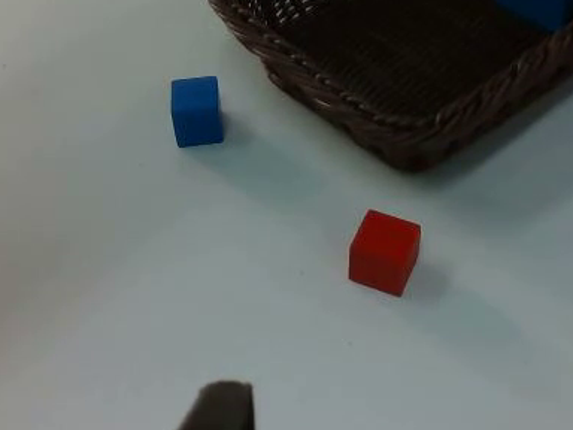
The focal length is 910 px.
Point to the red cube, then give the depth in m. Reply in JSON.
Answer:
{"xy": [385, 251], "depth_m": 0.456}

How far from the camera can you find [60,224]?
51.2 cm

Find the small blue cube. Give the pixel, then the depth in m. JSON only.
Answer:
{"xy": [196, 111], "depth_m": 0.528}

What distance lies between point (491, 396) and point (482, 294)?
59mm

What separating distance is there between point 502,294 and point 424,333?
0.157 feet

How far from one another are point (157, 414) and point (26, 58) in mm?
286

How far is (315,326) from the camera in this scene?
0.46 m

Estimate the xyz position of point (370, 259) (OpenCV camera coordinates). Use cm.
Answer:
(4.3, 2.2, 45.9)

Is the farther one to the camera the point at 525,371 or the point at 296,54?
the point at 296,54

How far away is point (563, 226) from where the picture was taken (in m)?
0.50

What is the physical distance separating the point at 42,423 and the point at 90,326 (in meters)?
0.06

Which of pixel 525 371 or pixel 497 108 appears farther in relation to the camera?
pixel 497 108

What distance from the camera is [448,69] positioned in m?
0.57

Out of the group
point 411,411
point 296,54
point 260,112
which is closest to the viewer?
point 411,411

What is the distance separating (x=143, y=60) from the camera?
601 mm

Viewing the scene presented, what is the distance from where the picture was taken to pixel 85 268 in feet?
1.61

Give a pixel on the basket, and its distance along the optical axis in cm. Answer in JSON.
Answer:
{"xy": [311, 67], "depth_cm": 49.5}

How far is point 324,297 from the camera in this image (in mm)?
474

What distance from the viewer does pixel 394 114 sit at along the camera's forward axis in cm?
53.8

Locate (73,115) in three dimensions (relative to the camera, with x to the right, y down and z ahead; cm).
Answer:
(-13.3, -6.2, 57.0)
